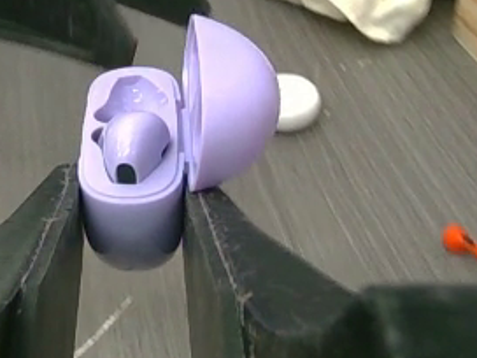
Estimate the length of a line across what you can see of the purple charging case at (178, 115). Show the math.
True size: about 4.7 cm
Endpoints: (84, 222), (247, 39)
Size in pixels = sqrt((247 - 84)^2 + (222 - 39)^2) = 245 px
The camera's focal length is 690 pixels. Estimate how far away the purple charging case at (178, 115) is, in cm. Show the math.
Depth = focal length * true size / size in pixels = 690 * 4.7 / 245 = 13.2 cm
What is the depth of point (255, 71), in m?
0.13
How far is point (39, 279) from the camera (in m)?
0.09
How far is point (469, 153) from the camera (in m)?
0.45
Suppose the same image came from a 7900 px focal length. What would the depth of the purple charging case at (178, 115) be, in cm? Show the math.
Depth = focal length * true size / size in pixels = 7900 * 4.7 / 245 = 151.6 cm
